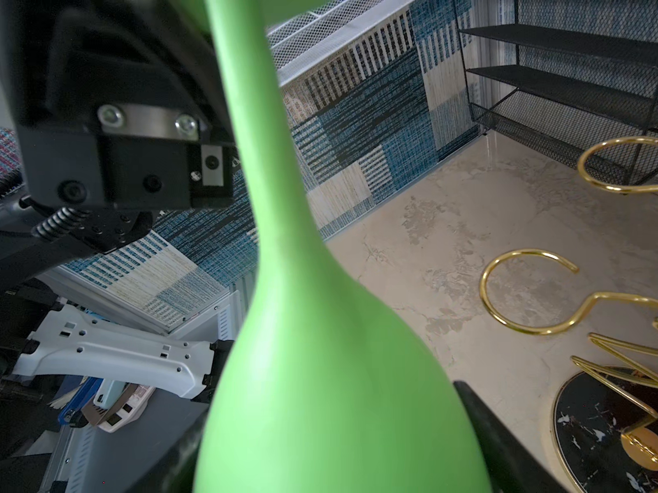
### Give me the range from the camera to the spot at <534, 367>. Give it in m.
roughly 0.362 m

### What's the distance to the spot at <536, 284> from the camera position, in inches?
roughly 16.5 in

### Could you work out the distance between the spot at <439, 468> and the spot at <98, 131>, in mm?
roughly 133 mm

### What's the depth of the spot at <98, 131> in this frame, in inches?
roughly 3.9 in

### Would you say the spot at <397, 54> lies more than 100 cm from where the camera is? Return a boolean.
false

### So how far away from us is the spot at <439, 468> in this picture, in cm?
roughly 5.0 cm

